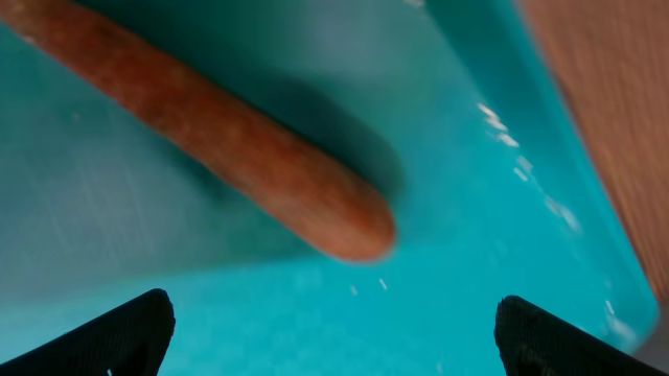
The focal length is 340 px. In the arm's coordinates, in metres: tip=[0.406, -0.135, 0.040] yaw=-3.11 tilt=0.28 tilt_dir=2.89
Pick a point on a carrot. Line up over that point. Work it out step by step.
Carrot: pixel (309, 192)
Going straight down, the gripper lands at: (303, 222)
Offset right in the picture ≈ -0.002 m
Offset up in the picture ≈ 0.028 m
Picture right, in the arm's axes = (cos(yaw), sin(yaw)) = (cos(-3.11), sin(-3.11)) = (-1.000, -0.032)
Picture up, in the arm's axes = (-sin(yaw), cos(yaw)) = (0.032, -1.000)
Move = offset right · picture right + offset up · picture up = -0.002 · (-1.000, -0.032) + 0.028 · (0.032, -1.000) = (0.003, -0.028) m
Goal = tip + move = (0.406, -0.135) + (0.003, -0.028) = (0.409, -0.163) m
Length of the move = √(0.003² + (-0.028)²) = 0.028 m
Lined up before the move (within 0.02 m)? 0.028 ≥ 0.02, so no
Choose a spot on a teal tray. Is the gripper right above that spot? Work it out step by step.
Teal tray: pixel (408, 81)
Going straight down, the gripper lands at: (303, 222)
Offset right in the picture ≈ 0.037 m
Offset up in the picture ≈ 0.052 m
Picture right, in the arm's axes = (cos(yaw), sin(yaw)) = (cos(-3.11), sin(-3.11)) = (-1.000, -0.032)
Picture up, in the arm's axes = (-sin(yaw), cos(yaw)) = (0.032, -1.000)
Move = offset right · picture right + offset up · picture up = 0.037 · (-1.000, -0.032) + 0.052 · (0.032, -1.000) = (-0.035, -0.053) m
Goal = tip + move = (0.406, -0.135) + (-0.035, -0.053) = (0.371, -0.188) m
Length of the move = √((-0.035)² + (-0.053)²) = 0.064 m
Lined up (within 0.02 m)? 0.064 ≥ 0.02, so no
